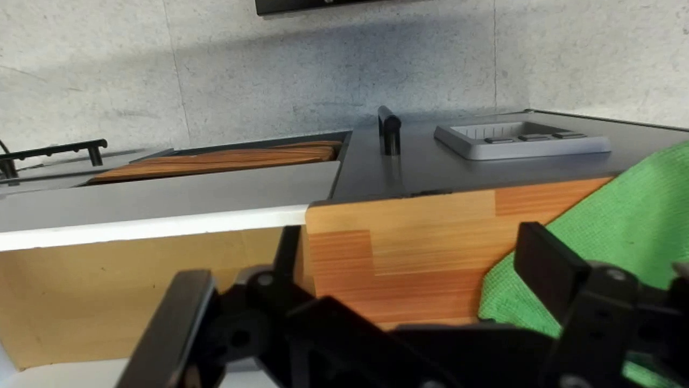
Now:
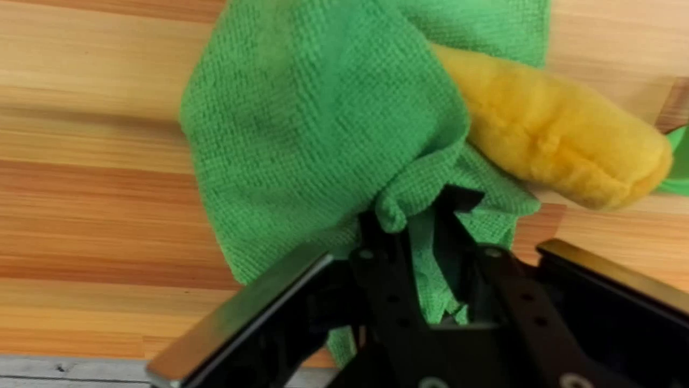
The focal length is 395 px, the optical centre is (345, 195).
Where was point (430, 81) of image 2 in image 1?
out of view
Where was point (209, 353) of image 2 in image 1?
on the gripper
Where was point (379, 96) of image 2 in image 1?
out of view
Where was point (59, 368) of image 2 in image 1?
out of view
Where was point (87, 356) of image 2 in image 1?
out of view
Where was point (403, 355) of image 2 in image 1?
on the gripper
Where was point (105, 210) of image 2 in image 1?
out of view
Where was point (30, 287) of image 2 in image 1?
out of view
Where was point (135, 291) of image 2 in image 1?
out of view
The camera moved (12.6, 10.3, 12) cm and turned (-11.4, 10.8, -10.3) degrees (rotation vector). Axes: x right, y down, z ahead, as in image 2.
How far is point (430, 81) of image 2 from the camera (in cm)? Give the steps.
Match in image 1: out of view, so can't triangulate
Depth ≈ 13.4 cm
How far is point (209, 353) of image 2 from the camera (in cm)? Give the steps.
Match in image 1: it moves with the camera, so can't triangulate
Depth ≈ 8.5 cm
